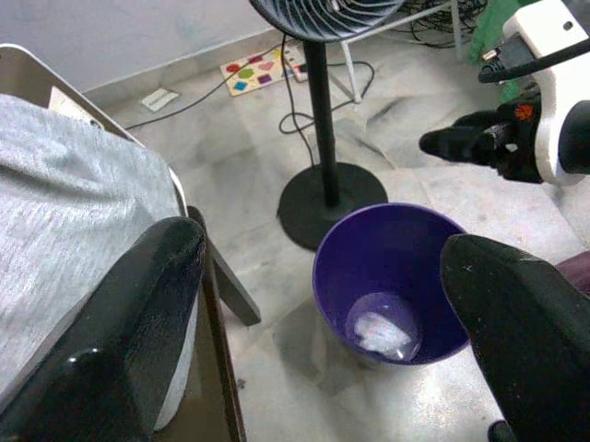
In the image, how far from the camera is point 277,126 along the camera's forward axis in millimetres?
1207

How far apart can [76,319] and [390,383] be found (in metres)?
0.83

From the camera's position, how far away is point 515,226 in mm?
932

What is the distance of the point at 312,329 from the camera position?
863 mm

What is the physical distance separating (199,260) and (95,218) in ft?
0.37

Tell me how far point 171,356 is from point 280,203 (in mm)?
941

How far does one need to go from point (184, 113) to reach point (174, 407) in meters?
1.22

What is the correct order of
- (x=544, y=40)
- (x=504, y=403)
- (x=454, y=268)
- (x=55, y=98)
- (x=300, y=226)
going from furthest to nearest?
(x=300, y=226) > (x=55, y=98) > (x=544, y=40) > (x=454, y=268) > (x=504, y=403)

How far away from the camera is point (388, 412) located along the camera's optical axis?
759 millimetres

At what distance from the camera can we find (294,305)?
0.90 meters

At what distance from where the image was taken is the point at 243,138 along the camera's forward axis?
47.07 inches

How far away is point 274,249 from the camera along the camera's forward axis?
0.98m

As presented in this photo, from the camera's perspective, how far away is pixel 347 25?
1.589 feet

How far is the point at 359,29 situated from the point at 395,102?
2.486ft

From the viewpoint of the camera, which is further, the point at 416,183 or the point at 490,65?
the point at 416,183

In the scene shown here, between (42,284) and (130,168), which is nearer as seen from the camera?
(42,284)

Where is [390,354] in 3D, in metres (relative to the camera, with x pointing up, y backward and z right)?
(-0.281, -0.795, 0.198)

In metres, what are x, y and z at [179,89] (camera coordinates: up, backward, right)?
(0.476, -1.359, -0.422)

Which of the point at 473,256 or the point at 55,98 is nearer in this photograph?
the point at 473,256

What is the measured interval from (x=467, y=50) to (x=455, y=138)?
1234 mm

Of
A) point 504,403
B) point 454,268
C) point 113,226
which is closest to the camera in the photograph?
point 504,403

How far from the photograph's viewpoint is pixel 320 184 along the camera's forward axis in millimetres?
1034

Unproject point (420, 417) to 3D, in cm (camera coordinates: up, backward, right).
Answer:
(-39.2, -74.9, 24.8)
